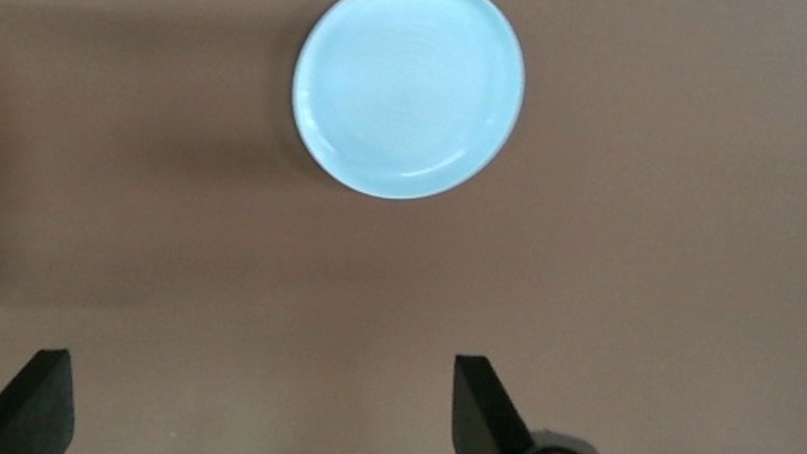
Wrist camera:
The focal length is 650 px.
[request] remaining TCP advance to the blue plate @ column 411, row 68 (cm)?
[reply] approximately 37.4 cm
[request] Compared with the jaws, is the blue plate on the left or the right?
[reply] right
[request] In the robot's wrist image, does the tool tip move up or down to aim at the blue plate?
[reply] up
